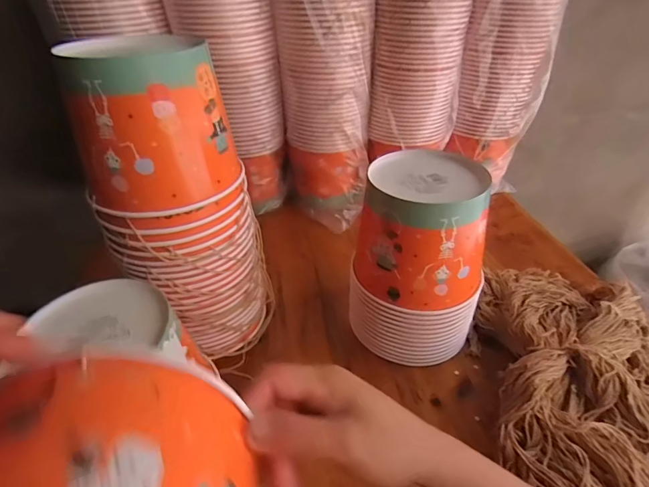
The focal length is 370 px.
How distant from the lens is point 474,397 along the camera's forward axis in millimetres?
446

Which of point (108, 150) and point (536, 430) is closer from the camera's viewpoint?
point (108, 150)

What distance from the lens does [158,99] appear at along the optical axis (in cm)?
31.8

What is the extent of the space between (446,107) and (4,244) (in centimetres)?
100.5

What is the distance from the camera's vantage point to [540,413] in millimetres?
368

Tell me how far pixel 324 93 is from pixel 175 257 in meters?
0.40

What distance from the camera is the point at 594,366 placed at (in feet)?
1.32

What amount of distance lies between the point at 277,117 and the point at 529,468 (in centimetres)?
62.1

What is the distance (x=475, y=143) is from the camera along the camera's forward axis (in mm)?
750

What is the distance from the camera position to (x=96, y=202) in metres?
0.37

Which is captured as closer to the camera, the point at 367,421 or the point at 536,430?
the point at 367,421

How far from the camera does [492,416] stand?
42.1cm

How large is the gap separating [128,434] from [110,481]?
0.060ft

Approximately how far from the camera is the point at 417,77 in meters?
0.64

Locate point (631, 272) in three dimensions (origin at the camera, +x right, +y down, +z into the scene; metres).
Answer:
(0.852, 0.081, 1.037)

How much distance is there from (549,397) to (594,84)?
2.846ft

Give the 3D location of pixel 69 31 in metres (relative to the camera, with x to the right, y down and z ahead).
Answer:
(-0.357, -0.296, 0.523)

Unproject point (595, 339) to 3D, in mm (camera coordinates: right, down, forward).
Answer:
(312, 111, 431)

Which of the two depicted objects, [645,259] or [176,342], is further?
[645,259]

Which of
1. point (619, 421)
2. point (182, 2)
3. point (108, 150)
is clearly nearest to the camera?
point (108, 150)

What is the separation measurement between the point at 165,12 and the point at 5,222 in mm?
647

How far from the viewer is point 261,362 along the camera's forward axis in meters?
0.49

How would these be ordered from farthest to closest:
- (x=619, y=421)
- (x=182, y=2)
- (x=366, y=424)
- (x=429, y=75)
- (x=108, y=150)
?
(x=429, y=75)
(x=182, y=2)
(x=619, y=421)
(x=108, y=150)
(x=366, y=424)
